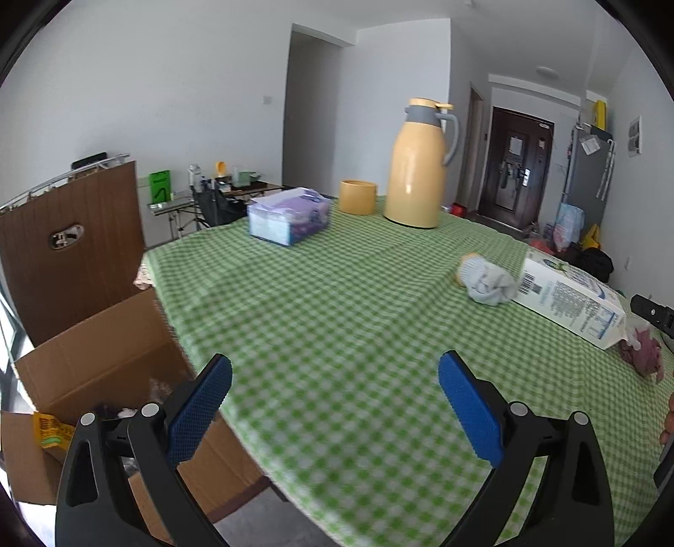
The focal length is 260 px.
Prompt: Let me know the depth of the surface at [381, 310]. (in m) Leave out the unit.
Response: 0.290

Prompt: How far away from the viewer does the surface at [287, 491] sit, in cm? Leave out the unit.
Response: 12.7

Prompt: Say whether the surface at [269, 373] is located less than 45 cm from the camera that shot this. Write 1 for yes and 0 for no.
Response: 1

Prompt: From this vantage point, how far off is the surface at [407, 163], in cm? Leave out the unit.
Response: 51.4

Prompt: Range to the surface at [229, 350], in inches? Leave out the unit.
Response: 8.6

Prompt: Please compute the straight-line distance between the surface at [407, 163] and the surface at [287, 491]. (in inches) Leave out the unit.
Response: 23.2

